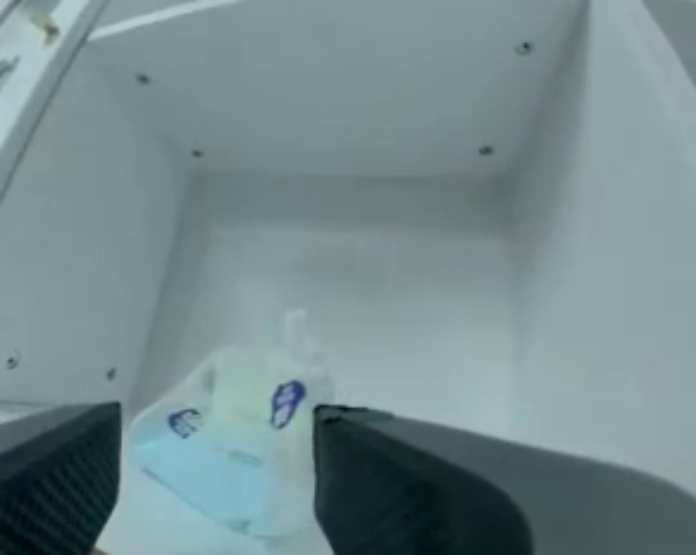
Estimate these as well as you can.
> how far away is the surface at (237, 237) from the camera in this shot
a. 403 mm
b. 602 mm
a
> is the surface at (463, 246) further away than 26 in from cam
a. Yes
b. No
b
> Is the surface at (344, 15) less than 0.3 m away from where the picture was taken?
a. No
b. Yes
b
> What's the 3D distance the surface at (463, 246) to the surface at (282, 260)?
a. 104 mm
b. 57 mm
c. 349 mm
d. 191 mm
d
